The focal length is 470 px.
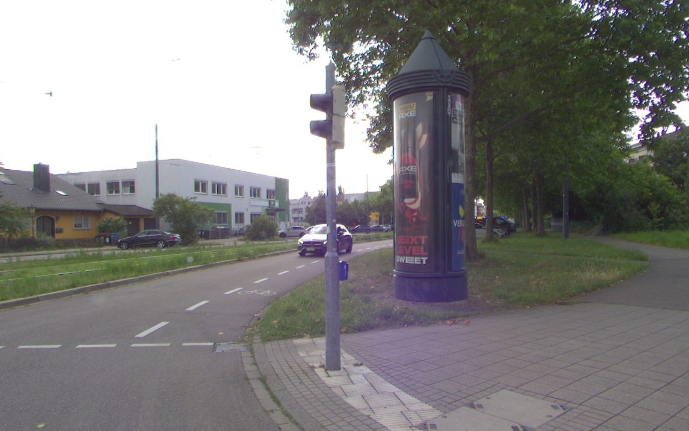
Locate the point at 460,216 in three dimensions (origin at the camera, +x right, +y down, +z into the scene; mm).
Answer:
(2328, 14, 9536)

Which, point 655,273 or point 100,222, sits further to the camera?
point 100,222

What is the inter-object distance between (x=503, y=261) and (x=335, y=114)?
12.4 metres

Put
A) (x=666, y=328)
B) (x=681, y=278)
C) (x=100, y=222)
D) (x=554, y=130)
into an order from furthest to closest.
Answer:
(x=100, y=222) → (x=554, y=130) → (x=681, y=278) → (x=666, y=328)

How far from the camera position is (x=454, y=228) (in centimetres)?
940

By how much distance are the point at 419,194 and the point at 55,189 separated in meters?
49.1

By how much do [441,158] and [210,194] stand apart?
56.0 meters

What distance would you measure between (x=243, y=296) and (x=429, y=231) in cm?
430

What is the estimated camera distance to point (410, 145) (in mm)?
9502

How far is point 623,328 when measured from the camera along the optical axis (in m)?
7.19

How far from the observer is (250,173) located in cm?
7124

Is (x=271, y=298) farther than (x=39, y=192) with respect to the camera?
No

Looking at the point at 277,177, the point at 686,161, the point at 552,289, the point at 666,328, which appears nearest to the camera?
the point at 666,328

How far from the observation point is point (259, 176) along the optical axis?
73745 millimetres

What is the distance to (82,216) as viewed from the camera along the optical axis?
154 ft

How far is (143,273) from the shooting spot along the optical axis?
1324cm

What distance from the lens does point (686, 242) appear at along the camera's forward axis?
23.2 meters

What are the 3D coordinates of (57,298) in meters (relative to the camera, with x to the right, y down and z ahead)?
(-5.92, 1.65, 9.60)

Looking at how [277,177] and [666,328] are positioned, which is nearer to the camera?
[666,328]

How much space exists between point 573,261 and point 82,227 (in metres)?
45.5

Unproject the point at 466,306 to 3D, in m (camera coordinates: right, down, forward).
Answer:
(2.30, 1.67, 8.99)

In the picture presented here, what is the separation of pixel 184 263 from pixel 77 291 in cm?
587

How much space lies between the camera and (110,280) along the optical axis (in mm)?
11572
